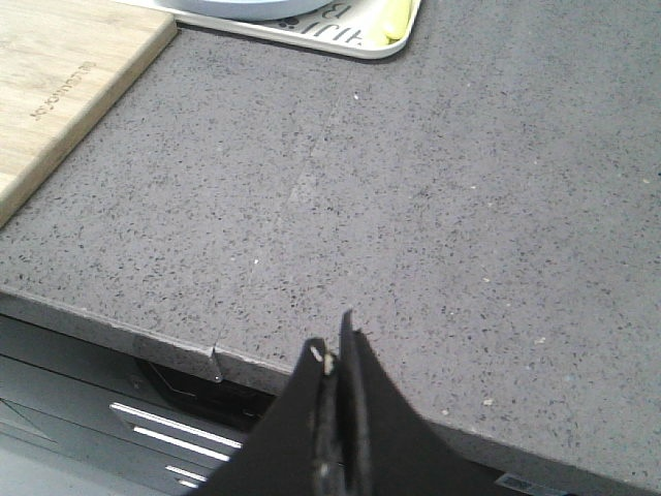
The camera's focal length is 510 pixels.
How far off is the surface at (598, 268) from whoever took this picture?
Approximately 0.305 m.
How far off is the surface at (184, 82) from whoever took this picture?
Approximately 0.404 m.
How far off is the surface at (633, 473) from whoever took this picture?
Approximately 0.235 m.
How far off is the surface at (449, 470) from whoever took this picture?
Approximately 0.065 m.
How far off is the surface at (578, 203) from whoever took this picture?
Approximately 0.337 m.
How far off is the surface at (555, 359) from whoever took this picture?
Approximately 0.269 m.
What's the as-the-crow-flies distance from the surface at (578, 203) to the surface at (633, 473)?
Approximately 0.168 m.
